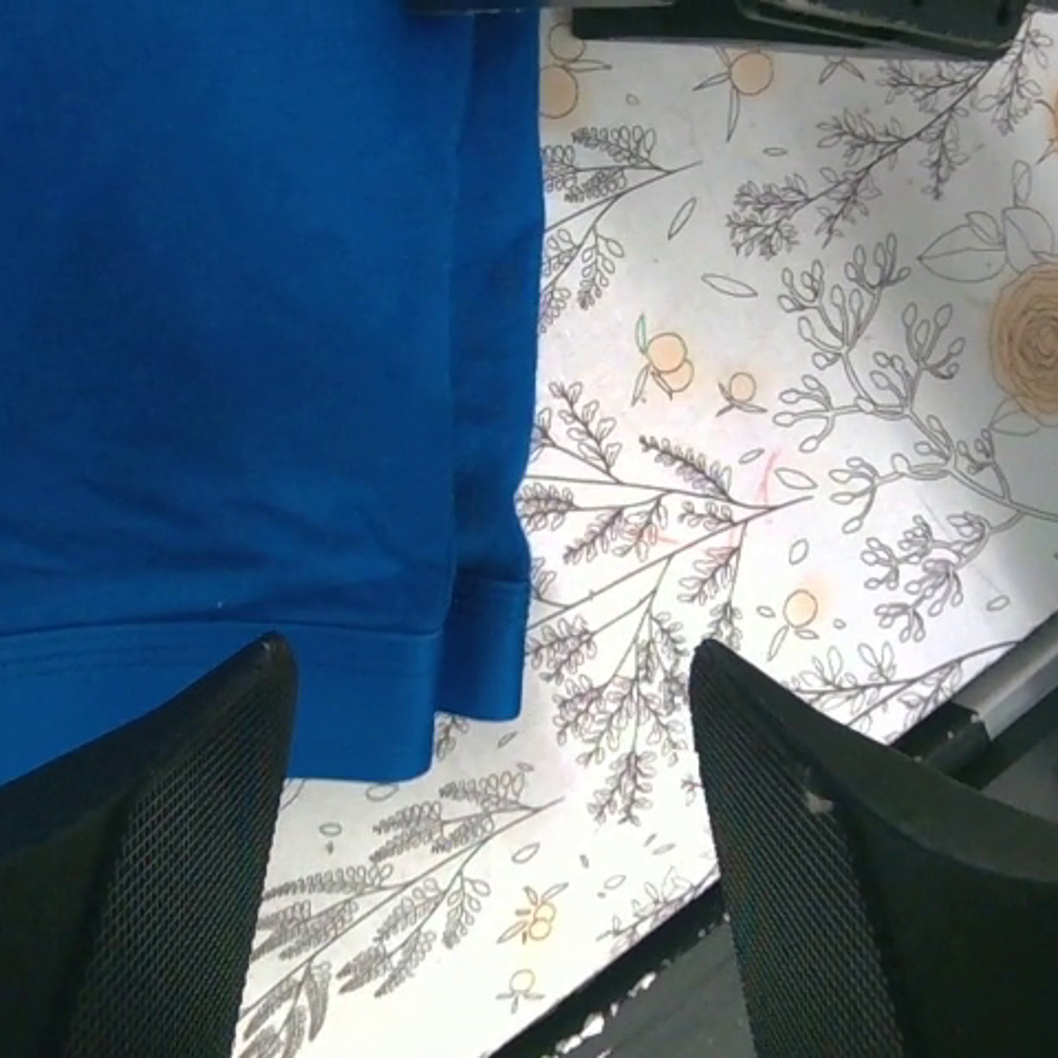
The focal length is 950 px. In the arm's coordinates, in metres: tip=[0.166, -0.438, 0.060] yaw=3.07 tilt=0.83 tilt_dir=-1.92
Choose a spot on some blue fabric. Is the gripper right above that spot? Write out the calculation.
Blue fabric: at (54, 274)
Going straight down, the gripper lands at: (450, 625)
Offset right in the picture ≈ -0.069 m
Offset up in the picture ≈ 0.063 m
Picture right, in the arm's axes = (cos(yaw), sin(yaw)) = (cos(3.07), sin(3.07)) = (-0.997, 0.072)
Picture up, in the arm's axes = (-sin(yaw), cos(yaw)) = (-0.072, -0.997)
Move = offset right · picture right + offset up · picture up = -0.069 · (-0.997, 0.072) + 0.063 · (-0.072, -0.997) = (0.064, -0.068) m
Goal = tip + move = (0.166, -0.438) + (0.064, -0.068) = (0.230, -0.506) m
Length of the move = √(0.064² + (-0.068)²) = 0.093 m
Lined up (within 0.02 m)? 0.093 ≥ 0.02, so no
